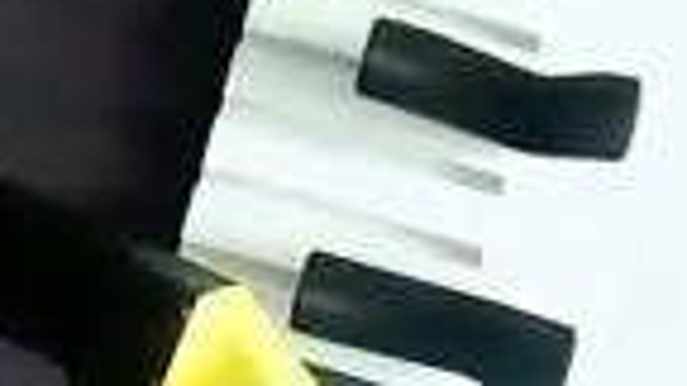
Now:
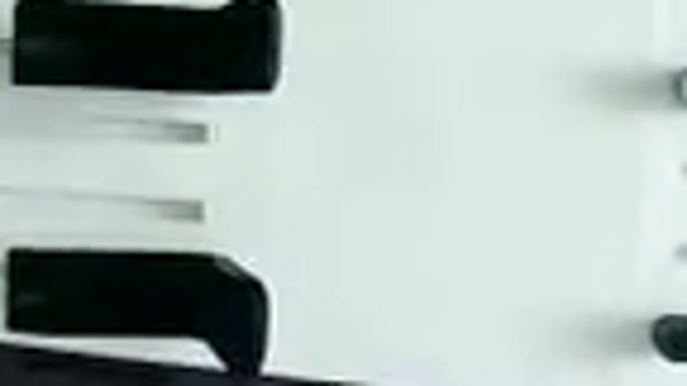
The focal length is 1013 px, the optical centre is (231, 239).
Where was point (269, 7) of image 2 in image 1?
[630, 87]
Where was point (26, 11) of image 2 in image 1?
[384, 30]
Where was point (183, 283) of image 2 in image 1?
[488, 318]
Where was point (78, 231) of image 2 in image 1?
[362, 248]
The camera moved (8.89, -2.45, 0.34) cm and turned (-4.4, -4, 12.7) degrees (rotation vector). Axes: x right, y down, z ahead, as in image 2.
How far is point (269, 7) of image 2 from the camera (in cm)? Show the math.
In image 1: (630, 87)
Lens distortion: too large to triangulate
Depth ≈ 20.7 cm
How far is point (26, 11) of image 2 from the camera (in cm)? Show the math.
In image 1: (384, 30)
Lens distortion: too large to triangulate
Depth ≈ 23.1 cm
